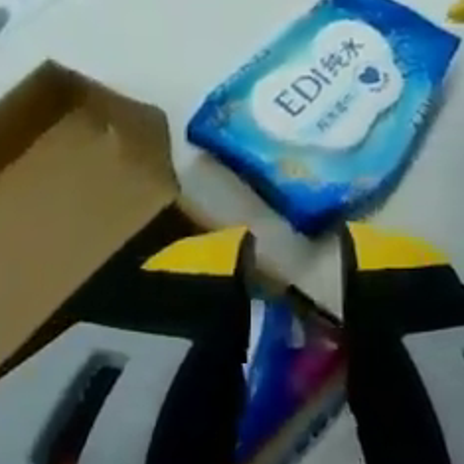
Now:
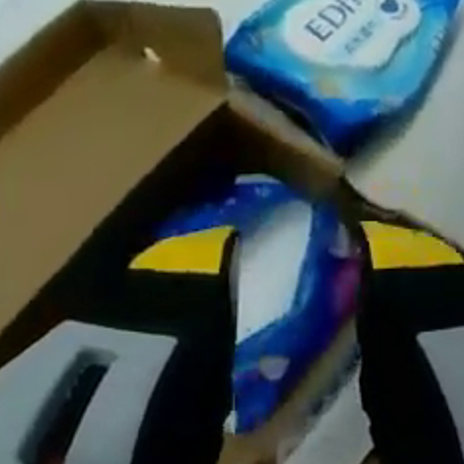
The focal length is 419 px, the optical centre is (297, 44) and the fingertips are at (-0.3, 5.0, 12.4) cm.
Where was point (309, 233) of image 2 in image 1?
[262, 326]
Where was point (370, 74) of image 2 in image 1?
[343, 153]
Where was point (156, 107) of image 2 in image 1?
[114, 193]
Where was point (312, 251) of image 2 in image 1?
[265, 343]
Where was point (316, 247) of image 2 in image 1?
[269, 340]
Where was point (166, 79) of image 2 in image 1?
[124, 163]
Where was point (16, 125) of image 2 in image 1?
out of view
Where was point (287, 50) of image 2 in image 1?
[254, 126]
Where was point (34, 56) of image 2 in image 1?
[6, 114]
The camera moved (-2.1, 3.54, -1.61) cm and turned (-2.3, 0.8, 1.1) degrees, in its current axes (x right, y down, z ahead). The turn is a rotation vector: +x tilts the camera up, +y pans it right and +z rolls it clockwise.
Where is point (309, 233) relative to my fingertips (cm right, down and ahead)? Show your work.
Same point in image 1: (262, 326)
Lens distortion: too large to triangulate
Estimated depth: about 18.7 cm
Right of the camera: about 0.5 cm
Down from the camera: about 9.2 cm
Offset = (right, down, depth) - fingertips = (0.5, 9.2, 18.7) - (-0.3, 5.0, 12.4) = (0.8, 4.2, 6.3) cm
Would the fingertips close on that exact spot? no
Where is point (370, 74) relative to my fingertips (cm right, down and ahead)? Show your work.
Same point in image 1: (343, 153)
Lens distortion: small
Corrected for the turn = (343, 153) rotated by (2.3, -0.8, -1.1) degrees = (339, 134)
Disparity in y = 134 - 74 = 60 px
Pixels from centre = 134 - 44 = 90 px
Depth = (focal length * move down - pixels from centre * move ahead) / disparity = (419 * 3.54 - 90 * (-1.61)) / 60 = (1483.26 - (-144.9)) / 60 = 1628.16 / 60 = 27.1 cm
Right of the camera = (x - centre x) * depth / focal length = (370 - 297) * 27.1 / 419 = 4.7 cm
Down from the camera = (y - centre y) * depth / focal length = (74 - 44) * 27.1 / 419 = 1.9 cm
Offset = (right, down, depth) - fingertips = (4.7, 1.9, 27.1) - (-0.3, 5.0, 12.4) = (5.0, -3.1, 14.7) cm
Would the fingertips close on that exact spot? no
